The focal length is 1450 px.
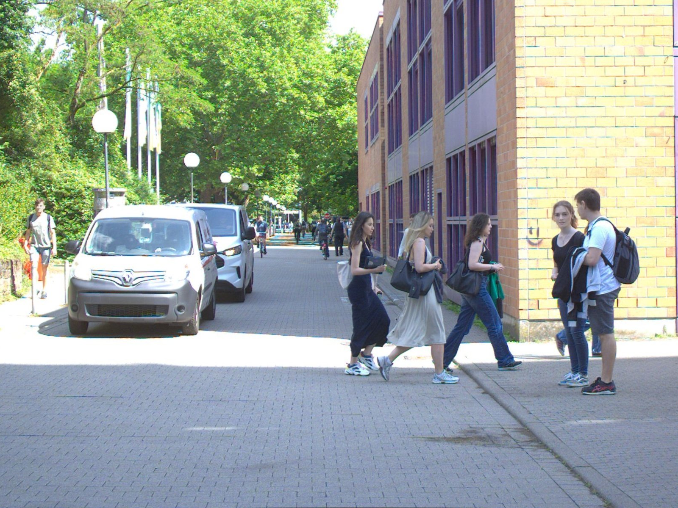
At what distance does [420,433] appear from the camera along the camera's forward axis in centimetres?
1081

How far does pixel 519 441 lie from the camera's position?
34.3 feet

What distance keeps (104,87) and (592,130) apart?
125 ft

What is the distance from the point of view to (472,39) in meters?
27.9

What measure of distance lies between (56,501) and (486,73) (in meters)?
16.8

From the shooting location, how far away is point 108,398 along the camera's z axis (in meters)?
12.8

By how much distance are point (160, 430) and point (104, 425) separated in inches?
21.8

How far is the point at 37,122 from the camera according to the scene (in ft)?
170

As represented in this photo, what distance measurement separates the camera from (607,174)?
59.5 feet

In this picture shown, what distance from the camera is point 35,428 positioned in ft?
35.5

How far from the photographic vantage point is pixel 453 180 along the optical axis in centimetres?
2929

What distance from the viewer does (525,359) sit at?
14915 millimetres

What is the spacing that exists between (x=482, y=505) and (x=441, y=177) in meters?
24.4

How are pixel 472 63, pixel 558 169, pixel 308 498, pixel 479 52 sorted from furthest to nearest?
pixel 472 63
pixel 479 52
pixel 558 169
pixel 308 498

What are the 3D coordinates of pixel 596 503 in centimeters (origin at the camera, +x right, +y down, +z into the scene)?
(144, 139, 812)

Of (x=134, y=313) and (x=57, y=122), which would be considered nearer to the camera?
(x=134, y=313)

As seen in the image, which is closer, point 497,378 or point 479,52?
point 497,378

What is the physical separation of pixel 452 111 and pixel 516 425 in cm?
1861

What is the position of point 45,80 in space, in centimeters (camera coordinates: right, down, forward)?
(-983, -579, 4870)

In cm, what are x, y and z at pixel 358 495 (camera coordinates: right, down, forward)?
(11, 136, 821)

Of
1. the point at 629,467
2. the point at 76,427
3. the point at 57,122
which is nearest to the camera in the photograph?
the point at 629,467

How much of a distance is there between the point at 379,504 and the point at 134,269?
11773 mm

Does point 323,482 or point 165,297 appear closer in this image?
point 323,482
